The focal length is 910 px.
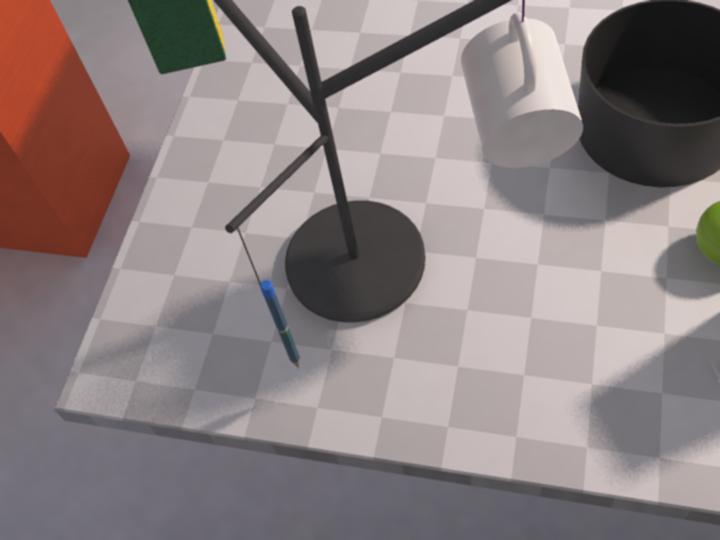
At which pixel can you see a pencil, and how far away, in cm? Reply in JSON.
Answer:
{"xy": [280, 321], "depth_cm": 73.0}

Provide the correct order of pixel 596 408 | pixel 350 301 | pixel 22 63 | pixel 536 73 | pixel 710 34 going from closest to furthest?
1. pixel 536 73
2. pixel 596 408
3. pixel 350 301
4. pixel 710 34
5. pixel 22 63

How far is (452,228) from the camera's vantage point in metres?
0.91

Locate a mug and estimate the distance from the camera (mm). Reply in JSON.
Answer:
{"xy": [520, 94], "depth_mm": 690}

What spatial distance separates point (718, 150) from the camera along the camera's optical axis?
2.870ft

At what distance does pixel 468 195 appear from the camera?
93.3 centimetres

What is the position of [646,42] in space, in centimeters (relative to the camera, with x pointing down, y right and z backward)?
(-24.1, 30.5, -96.3)

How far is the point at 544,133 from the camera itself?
712 millimetres

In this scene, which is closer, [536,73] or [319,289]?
[536,73]

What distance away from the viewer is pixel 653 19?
937 millimetres

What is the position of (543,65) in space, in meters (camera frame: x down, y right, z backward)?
(-0.159, 0.142, -0.702)

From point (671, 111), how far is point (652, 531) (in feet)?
2.31

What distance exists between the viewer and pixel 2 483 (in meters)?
1.53

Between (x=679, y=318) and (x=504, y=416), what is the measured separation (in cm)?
18.9

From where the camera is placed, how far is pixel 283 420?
32.39 inches

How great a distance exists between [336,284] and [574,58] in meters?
0.39

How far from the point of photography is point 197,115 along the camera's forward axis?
3.410 ft

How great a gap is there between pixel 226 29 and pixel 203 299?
38.6 cm

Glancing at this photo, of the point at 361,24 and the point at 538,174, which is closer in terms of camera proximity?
the point at 538,174
